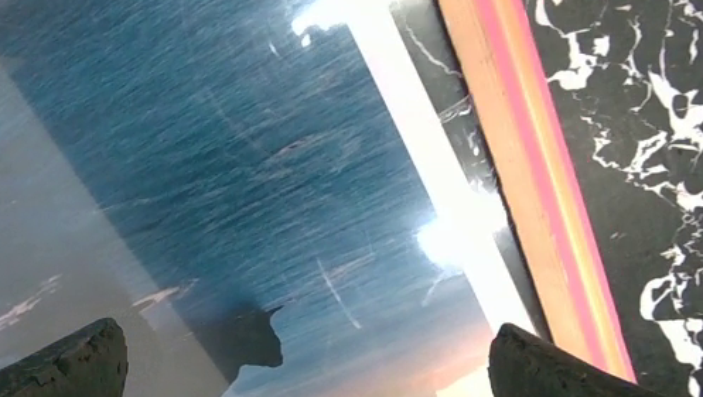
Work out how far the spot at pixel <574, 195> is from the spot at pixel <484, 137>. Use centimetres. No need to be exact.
5 centimetres
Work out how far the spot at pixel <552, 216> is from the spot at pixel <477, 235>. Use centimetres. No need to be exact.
3 centimetres
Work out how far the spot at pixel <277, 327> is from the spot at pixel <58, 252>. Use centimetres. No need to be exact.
10 centimetres
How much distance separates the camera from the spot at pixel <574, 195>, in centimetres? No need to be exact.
26 centimetres
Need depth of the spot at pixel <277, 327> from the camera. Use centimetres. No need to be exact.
27 centimetres
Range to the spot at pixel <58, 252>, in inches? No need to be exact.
10 inches
